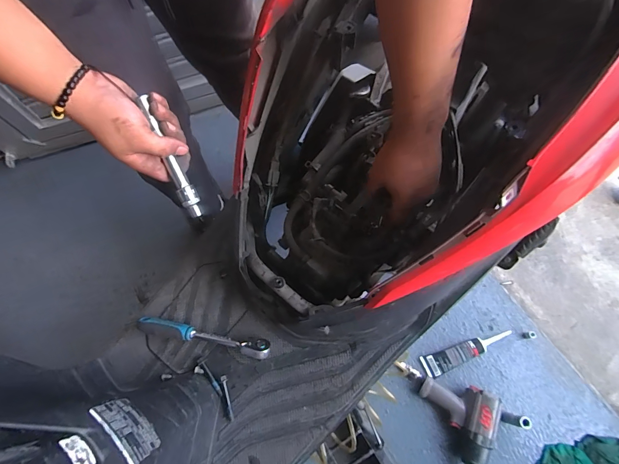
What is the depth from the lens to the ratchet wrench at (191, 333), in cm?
57.1
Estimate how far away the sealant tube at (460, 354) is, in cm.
84.8
